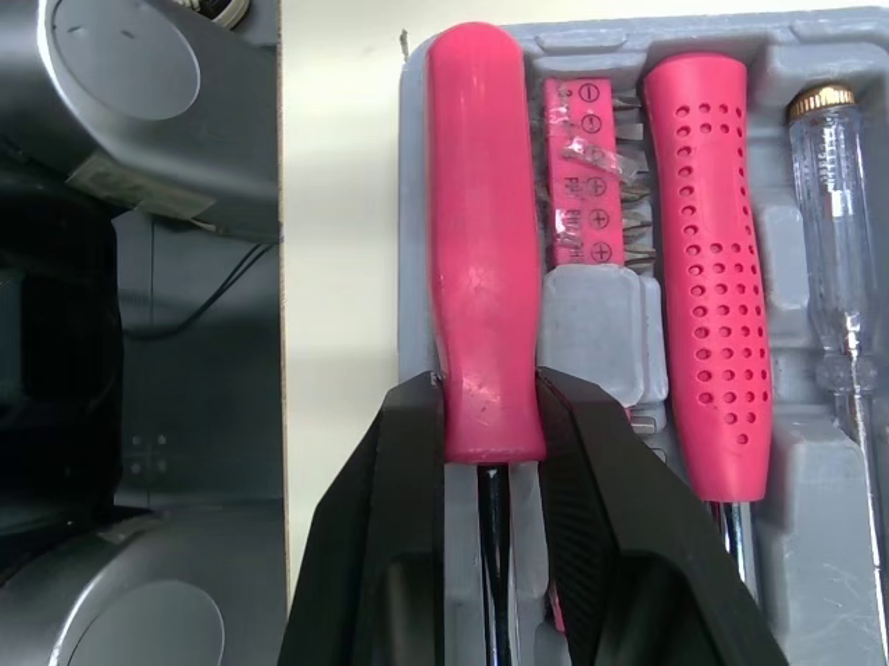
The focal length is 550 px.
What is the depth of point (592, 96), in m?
0.128
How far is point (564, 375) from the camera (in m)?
0.097
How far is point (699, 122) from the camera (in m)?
0.121
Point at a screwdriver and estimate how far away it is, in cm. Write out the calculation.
Location: (479, 250)
Endpoints: (436, 347), (535, 341)
Apparent size = √((535 - 436)² + (347 - 341)²) = 99 px
Physical size ≈ 1.8 cm
Distance = focal length · physical size / apparent size = 550 · 1.8 / 99 = 10.0 cm
